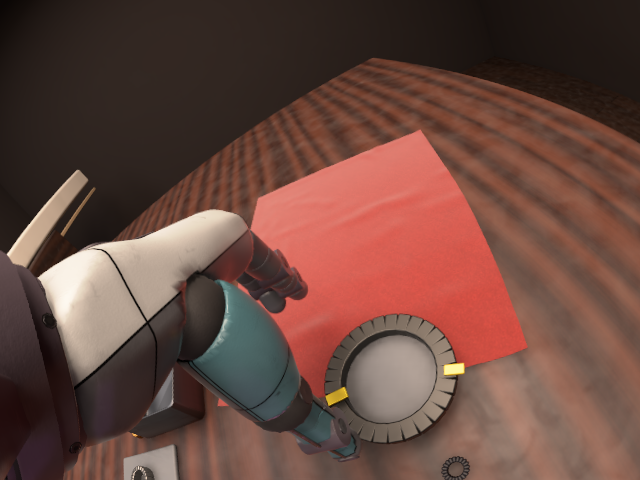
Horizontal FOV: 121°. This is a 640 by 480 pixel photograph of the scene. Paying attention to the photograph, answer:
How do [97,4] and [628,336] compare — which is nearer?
[628,336]

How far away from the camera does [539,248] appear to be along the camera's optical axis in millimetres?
252

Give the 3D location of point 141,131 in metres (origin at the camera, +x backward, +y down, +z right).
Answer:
(-1.771, -0.758, -1.246)

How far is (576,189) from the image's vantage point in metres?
0.26

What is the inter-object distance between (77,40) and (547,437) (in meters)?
2.54

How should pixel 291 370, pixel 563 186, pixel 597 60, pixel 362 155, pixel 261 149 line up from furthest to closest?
pixel 597 60 → pixel 261 149 → pixel 362 155 → pixel 563 186 → pixel 291 370

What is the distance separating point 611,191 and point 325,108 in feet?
2.27

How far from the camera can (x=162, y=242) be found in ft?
0.29

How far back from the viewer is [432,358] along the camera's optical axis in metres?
0.21

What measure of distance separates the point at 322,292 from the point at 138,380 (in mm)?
300

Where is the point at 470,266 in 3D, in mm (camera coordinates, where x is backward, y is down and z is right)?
(-283, 27, 153)

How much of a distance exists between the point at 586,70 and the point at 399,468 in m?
2.51

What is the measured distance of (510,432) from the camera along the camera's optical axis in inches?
6.61

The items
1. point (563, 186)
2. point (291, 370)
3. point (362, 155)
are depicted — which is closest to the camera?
point (291, 370)

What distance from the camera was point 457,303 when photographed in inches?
10.38

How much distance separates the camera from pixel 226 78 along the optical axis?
5.782 ft

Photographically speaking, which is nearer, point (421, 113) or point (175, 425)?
point (175, 425)

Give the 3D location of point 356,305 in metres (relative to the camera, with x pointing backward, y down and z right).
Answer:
(-0.321, 0.071, 0.039)

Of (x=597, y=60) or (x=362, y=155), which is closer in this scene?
(x=362, y=155)

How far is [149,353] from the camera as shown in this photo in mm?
65

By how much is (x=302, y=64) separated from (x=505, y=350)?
2112 millimetres

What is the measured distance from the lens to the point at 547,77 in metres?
1.57

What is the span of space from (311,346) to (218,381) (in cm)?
23.3
